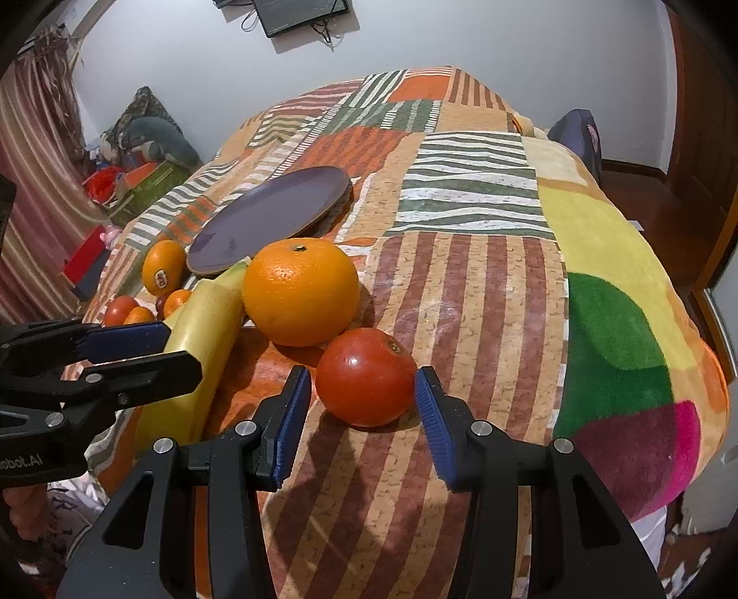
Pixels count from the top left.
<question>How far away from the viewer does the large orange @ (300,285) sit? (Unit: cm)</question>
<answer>13.6 centimeters</answer>
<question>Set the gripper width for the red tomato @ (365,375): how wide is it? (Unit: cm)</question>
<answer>4.4 centimeters</answer>
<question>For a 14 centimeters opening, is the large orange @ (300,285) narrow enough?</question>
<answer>yes</answer>
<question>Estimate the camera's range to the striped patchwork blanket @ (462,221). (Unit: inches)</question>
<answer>8.0 inches</answer>
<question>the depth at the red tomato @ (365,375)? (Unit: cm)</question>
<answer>11.3 centimeters</answer>
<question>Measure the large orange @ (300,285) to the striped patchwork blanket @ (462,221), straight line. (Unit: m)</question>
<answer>0.137 meters</answer>
